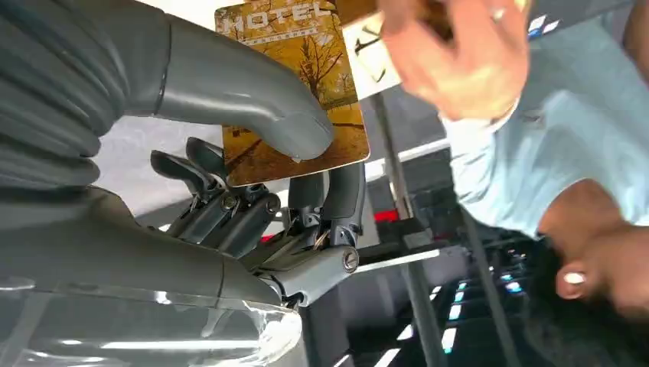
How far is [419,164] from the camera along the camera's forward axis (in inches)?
148.17

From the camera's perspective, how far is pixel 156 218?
11.639ft

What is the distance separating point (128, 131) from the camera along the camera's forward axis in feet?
6.700

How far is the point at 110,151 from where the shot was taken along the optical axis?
7.293 ft

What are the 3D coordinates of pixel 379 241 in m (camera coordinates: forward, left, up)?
(1.028, -0.168, -0.172)

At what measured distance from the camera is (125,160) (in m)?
2.391

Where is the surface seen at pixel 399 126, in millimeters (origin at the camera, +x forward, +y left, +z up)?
(2882, -652, 518)

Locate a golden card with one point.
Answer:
(346, 144)

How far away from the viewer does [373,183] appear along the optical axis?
375.9cm

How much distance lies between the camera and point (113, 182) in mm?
2723

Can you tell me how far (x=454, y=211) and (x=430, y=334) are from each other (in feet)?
4.246

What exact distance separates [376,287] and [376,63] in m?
3.575

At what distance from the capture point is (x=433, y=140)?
333.5cm
